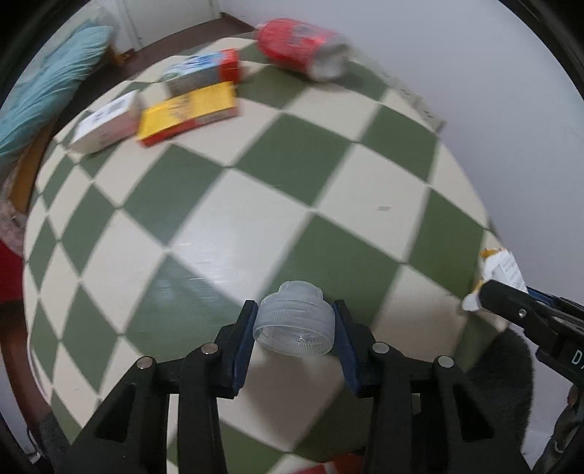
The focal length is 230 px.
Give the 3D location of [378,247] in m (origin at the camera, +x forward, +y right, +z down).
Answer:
(0.140, 0.055, -0.001)

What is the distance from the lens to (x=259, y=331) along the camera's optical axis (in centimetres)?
11.2

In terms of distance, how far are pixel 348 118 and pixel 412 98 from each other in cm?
41.7

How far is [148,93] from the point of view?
192 millimetres

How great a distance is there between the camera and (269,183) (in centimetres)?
15.1

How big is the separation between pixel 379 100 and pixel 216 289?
0.23m

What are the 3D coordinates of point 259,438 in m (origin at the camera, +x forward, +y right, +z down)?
(0.102, -0.022, 0.120)

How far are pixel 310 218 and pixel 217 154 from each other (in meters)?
0.09

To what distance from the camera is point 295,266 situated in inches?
5.37

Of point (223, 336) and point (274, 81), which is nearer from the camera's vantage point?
point (223, 336)

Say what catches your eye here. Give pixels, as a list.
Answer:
- red can (302, 47)
- green-and-cream checkered table (256, 190)
- clear plastic cap (294, 324)
- yellow box (188, 111)
- white box (105, 126)
- blue-red carton (204, 71)

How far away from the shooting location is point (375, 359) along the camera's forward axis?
7.4cm

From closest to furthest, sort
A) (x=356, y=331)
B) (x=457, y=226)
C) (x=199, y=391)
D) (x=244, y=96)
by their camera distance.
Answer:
(x=199, y=391)
(x=356, y=331)
(x=457, y=226)
(x=244, y=96)

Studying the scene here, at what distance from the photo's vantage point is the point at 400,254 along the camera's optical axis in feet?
0.46

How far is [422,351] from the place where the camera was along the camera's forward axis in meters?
0.12

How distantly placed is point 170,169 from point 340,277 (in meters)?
0.16

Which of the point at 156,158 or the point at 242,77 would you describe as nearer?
the point at 156,158

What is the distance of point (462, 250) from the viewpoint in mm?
140
